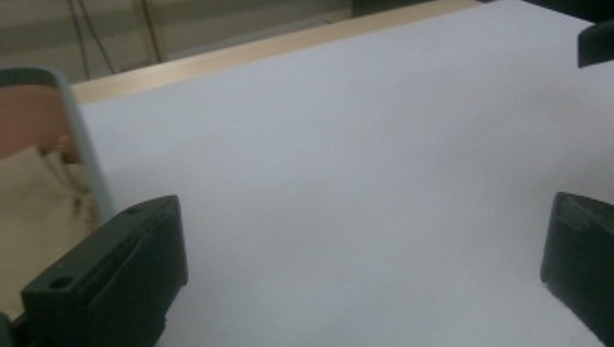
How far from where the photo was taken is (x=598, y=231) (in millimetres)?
75

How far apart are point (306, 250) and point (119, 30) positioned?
1.368 metres

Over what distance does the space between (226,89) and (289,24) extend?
1.417m

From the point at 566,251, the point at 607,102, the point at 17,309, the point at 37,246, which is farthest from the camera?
the point at 607,102

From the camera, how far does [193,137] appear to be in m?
0.345

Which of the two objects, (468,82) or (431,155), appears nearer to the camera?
(431,155)

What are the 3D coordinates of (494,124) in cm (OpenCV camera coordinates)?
(17.0, -4.4, 35.6)

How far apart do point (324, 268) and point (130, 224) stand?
0.558ft

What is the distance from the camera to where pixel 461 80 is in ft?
1.384

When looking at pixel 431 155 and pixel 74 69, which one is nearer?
pixel 431 155

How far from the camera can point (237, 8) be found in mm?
1575

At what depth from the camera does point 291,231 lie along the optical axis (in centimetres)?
26.0

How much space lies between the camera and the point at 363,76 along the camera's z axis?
43.1 cm

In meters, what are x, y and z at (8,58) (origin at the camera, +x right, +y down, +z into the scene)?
(-0.859, -0.332, 1.188)

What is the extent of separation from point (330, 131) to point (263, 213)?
11.0cm

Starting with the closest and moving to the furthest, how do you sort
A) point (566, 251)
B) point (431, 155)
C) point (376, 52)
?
1. point (566, 251)
2. point (431, 155)
3. point (376, 52)

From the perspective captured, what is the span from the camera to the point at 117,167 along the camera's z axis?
31.4 centimetres

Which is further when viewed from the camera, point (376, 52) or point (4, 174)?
point (376, 52)

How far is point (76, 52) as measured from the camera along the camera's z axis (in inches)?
50.52

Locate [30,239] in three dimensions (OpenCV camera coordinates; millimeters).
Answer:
(-154, 37, 226)

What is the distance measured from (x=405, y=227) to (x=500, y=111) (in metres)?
0.188

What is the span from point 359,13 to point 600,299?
5.428ft

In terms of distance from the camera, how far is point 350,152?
12.81 inches
